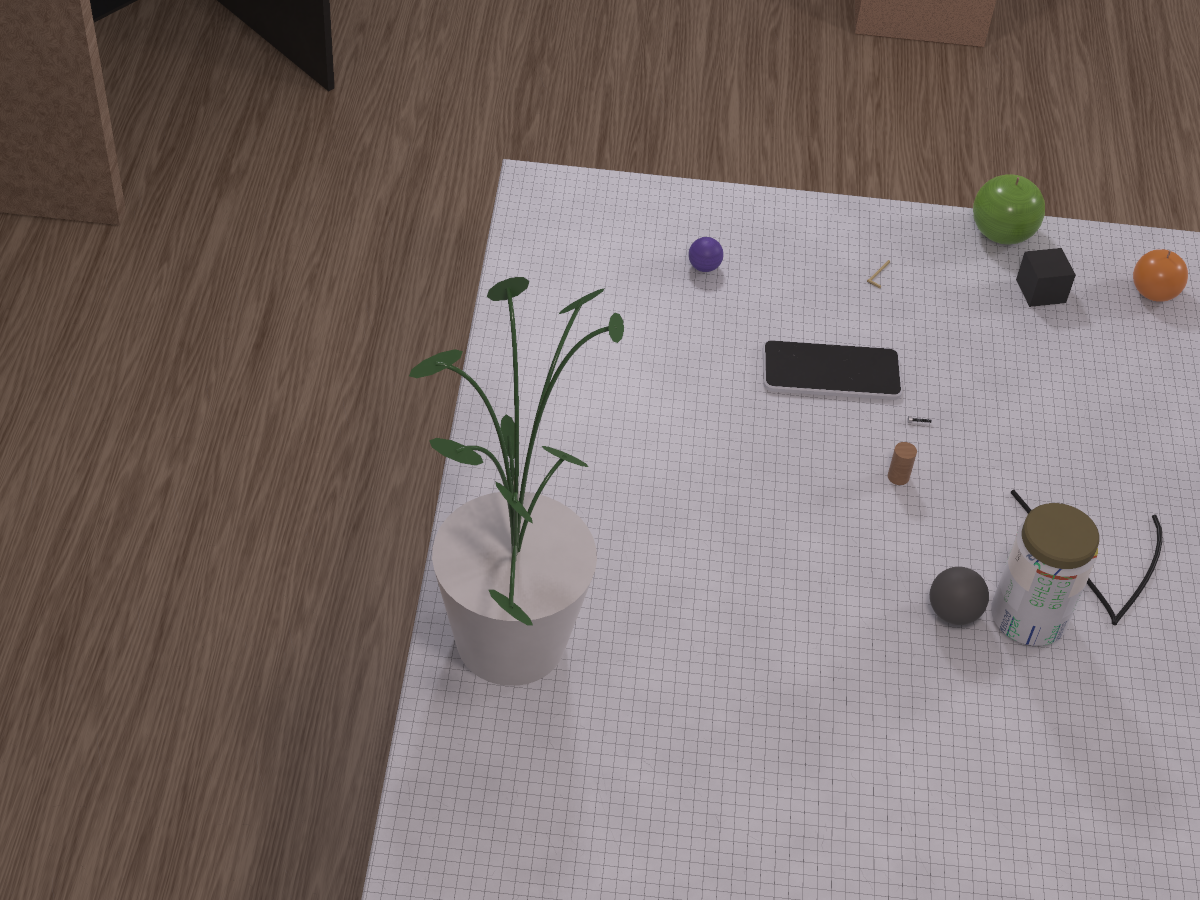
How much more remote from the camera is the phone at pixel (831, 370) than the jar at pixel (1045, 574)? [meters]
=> roughly 0.30 m
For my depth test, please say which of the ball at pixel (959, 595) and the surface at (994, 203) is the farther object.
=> the surface at (994, 203)
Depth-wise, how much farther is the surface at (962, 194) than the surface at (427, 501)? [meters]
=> roughly 0.53 m
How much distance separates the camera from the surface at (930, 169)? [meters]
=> roughly 3.35 m
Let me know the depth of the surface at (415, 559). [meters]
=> roughly 2.71 m
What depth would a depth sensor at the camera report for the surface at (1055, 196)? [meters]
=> roughly 3.32 m
